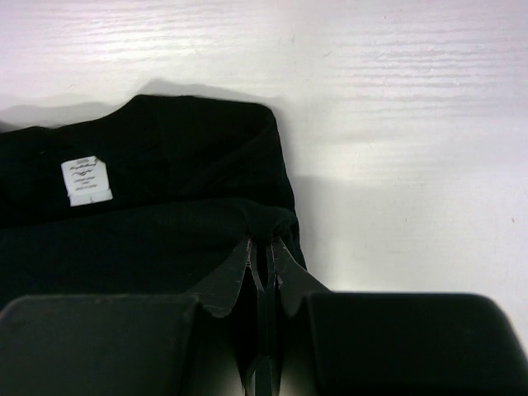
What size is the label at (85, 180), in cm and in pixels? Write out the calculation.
Actual size: about 3.1 cm
Endpoints: (81, 158), (91, 203)
Size in the image = sqrt((91 - 81)^2 + (203 - 158)^2) = 46 px
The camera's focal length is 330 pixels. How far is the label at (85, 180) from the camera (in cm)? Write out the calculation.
Depth = focal length * actual size / size in the image = 330 * 3.1 / 46 = 22.2 cm
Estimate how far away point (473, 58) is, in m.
0.160
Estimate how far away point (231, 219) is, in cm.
19.4
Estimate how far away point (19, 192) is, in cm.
22.1
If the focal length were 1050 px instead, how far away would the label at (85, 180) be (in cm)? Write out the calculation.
Depth = focal length * actual size / size in the image = 1050 * 3.1 / 46 = 70.8 cm
